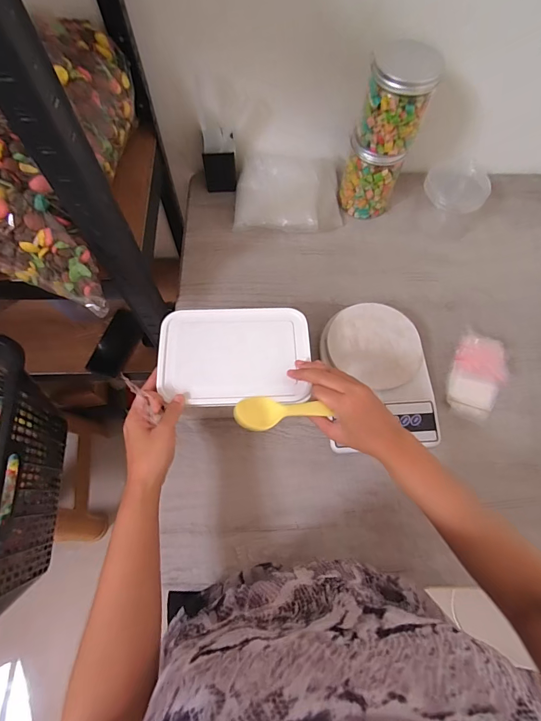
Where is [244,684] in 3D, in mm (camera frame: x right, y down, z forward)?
(-15, 181, 210)

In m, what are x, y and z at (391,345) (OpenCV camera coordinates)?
(0.172, -0.021, 0.537)

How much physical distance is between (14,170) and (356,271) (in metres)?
0.48

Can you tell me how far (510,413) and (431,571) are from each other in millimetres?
243

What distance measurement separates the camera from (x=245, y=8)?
1.743 feet

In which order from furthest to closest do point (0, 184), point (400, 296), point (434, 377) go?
point (400, 296) → point (434, 377) → point (0, 184)

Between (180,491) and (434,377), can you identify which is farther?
(434,377)

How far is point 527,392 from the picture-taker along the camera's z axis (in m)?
0.54

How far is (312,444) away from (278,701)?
0.33 meters

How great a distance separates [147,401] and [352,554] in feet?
1.02

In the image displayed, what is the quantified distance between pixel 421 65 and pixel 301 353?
16.44 inches

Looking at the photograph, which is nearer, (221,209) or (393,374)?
(393,374)

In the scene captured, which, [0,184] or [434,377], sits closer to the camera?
[0,184]

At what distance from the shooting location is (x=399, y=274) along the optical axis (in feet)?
2.10

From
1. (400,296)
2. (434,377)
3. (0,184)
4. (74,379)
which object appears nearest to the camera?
(0,184)

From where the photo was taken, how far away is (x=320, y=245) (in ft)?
2.15

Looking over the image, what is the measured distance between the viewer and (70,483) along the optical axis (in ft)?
3.48

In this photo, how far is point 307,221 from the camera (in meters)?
0.61

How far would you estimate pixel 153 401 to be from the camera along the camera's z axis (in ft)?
1.40

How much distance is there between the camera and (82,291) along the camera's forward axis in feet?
1.49

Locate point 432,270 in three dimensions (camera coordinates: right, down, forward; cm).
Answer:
(27.9, -15.5, 64.8)

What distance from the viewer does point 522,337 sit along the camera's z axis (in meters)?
0.59

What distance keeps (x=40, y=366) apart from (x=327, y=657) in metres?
0.90
